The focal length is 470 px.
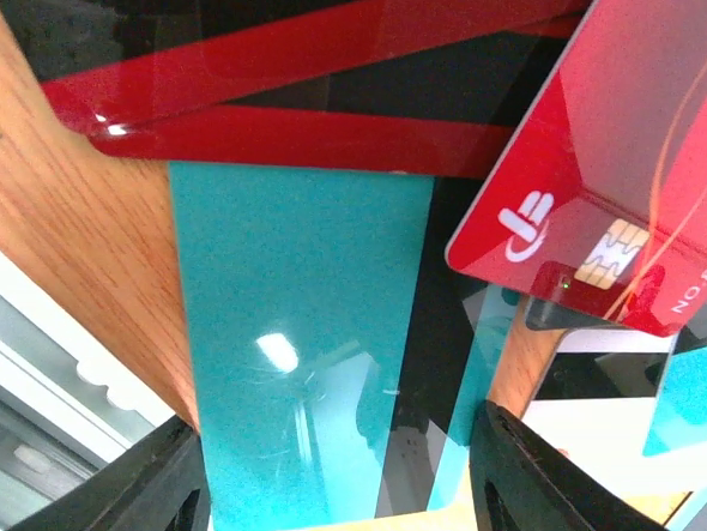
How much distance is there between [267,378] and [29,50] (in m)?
0.053

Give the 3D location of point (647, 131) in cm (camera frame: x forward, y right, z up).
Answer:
(6.2, 3.8, 1.7)

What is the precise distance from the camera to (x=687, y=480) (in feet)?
0.395

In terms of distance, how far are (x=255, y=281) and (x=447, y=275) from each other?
0.028 metres

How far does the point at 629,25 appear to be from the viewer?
0.054 m

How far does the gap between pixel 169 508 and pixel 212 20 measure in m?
0.071

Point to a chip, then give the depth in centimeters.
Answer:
(608, 257), 7.1 centimeters

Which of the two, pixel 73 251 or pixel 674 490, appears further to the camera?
pixel 674 490

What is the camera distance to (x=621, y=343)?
0.088m

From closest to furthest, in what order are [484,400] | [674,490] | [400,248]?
[400,248], [484,400], [674,490]

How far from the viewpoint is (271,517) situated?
0.095m

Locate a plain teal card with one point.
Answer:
(301,344)

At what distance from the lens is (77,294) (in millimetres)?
63

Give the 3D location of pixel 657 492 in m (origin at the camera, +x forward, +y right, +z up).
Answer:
(0.120, 0.077, -0.058)

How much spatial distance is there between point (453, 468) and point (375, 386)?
0.104ft

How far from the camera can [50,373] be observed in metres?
0.091

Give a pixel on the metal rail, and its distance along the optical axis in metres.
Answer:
(19, 403), 0.091 metres

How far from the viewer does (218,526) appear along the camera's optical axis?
93mm

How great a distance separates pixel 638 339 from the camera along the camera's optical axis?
0.089 meters
